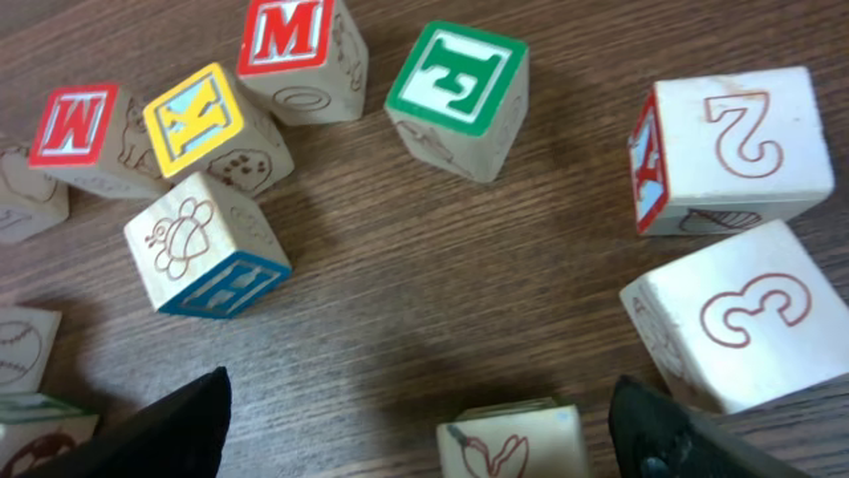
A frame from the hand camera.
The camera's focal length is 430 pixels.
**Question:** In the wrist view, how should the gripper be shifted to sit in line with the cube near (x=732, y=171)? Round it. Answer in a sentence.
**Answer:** The offset is 7 cm right and 5 cm up.

